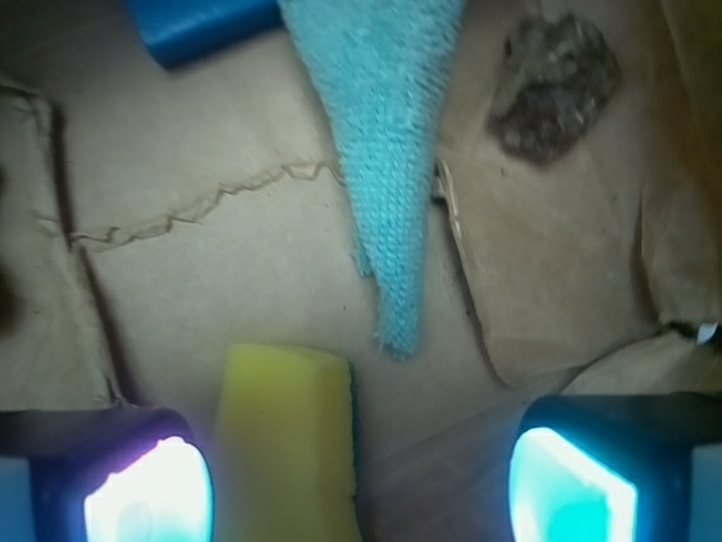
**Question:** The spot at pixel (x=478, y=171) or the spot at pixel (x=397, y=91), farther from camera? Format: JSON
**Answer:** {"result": "spot at pixel (x=478, y=171)"}

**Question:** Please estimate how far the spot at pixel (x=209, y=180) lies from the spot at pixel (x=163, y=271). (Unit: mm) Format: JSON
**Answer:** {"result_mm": 30}

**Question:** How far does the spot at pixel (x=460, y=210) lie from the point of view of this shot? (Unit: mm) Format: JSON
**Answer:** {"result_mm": 126}

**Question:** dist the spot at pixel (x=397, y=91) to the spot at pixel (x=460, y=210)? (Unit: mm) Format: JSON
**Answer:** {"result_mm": 41}

